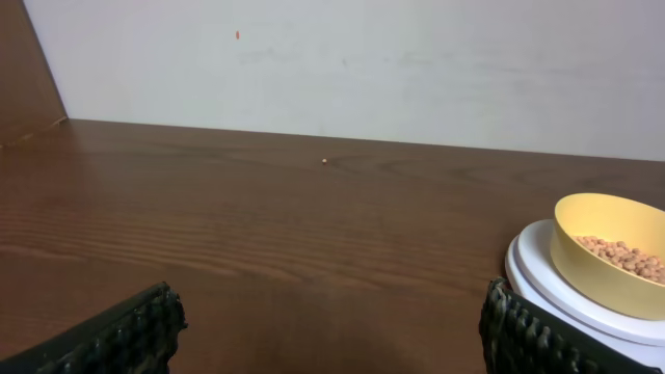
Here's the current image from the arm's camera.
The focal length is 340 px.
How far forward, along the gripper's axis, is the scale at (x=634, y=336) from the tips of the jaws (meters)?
It's 0.10 meters.

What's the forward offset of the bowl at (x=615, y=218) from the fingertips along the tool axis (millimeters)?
197 millimeters along the approach axis.

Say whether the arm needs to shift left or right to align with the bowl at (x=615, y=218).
The bowl at (x=615, y=218)? right.

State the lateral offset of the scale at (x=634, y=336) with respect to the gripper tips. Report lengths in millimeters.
Probably 219 millimeters to the right.

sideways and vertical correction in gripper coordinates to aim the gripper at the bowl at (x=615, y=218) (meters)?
It's 0.26 meters to the right and 0.09 meters down.

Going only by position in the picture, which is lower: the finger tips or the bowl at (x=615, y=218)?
The finger tips are lower in the picture.

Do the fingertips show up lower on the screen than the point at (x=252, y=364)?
No.

